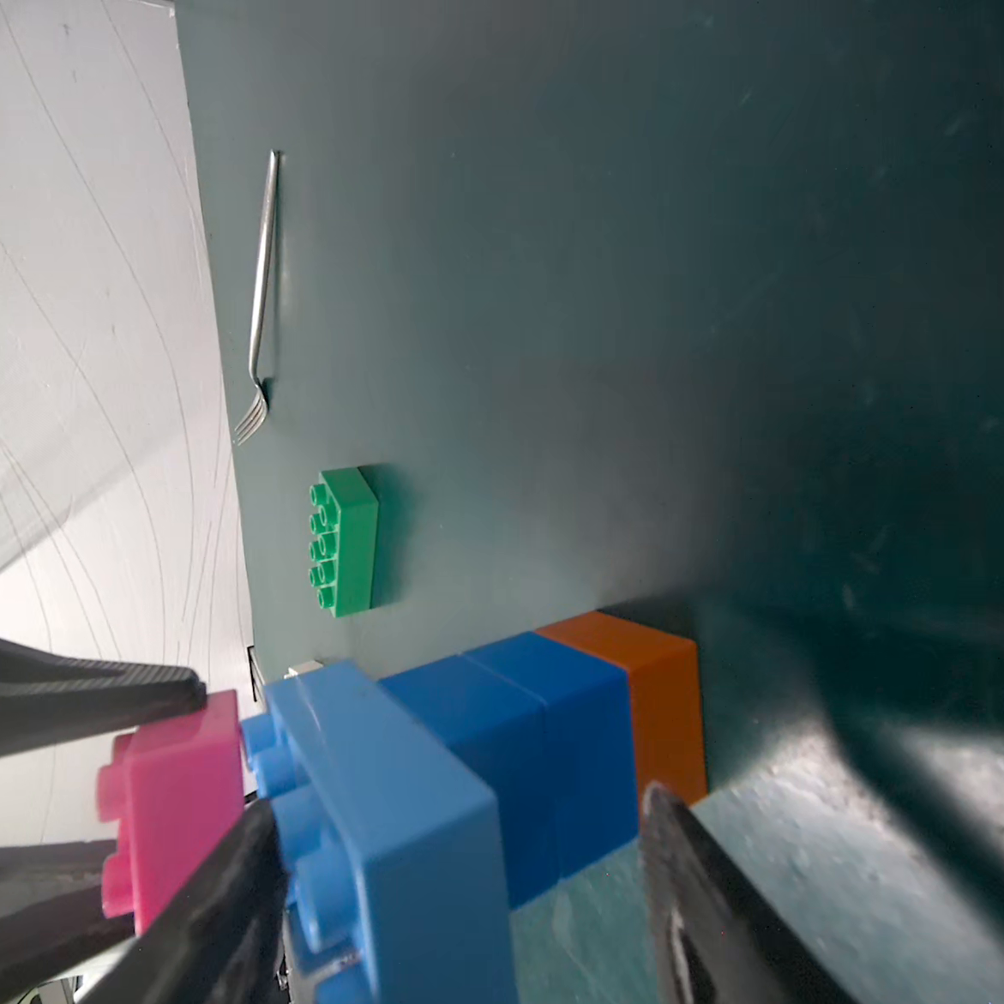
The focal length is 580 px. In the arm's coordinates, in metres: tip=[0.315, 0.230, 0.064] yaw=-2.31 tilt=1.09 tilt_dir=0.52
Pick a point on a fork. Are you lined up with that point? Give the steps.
Fork: pixel (257, 323)
Where the gripper would land if lowered straight down: (529, 803)
Gap right in the image: about -0.393 m
Gap up in the image: about 0.110 m
Image right, in the arm's axes = (cos(yaw), sin(yaw)) = (cos(-2.31), sin(-2.31)) = (-0.674, -0.739)
Image up, in the arm's axes = (-sin(yaw), cos(yaw)) = (0.739, -0.674)
Move = gap right * image right + gap up * image up = -0.393 * (-0.674, -0.739) + 0.110 * (0.739, -0.674) = (0.346, 0.216) m
Goal = tip + move = (0.315, 0.230) + (0.346, 0.216) = (0.661, 0.446) m
Distance to move = sqrt(0.346^2 + 0.216^2) = 0.408 m
Lined up (within 0.02 m)? 0.408 >= 0.02, so no
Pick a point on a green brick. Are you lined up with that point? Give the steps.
Green brick: pixel (343, 498)
Where the gripper would land if lowered straight down: (529, 803)
Gap right in the image: about -0.181 m
Gap up in the image: about 0.020 m
Image right, in the arm's axes = (cos(yaw), sin(yaw)) = (cos(-2.31), sin(-2.31)) = (-0.674, -0.739)
Image up, in the arm's axes = (-sin(yaw), cos(yaw)) = (0.739, -0.674)
Move = gap right * image right + gap up * image up = -0.181 * (-0.674, -0.739) + 0.020 * (0.739, -0.674) = (0.137, 0.120) m
Goal = tip + move = (0.315, 0.230) + (0.137, 0.120) = (0.452, 0.350) m
Distance to move = sqrt(0.137^2 + 0.120^2) = 0.182 m
Lined up (within 0.02 m)? 0.182 >= 0.02, so no
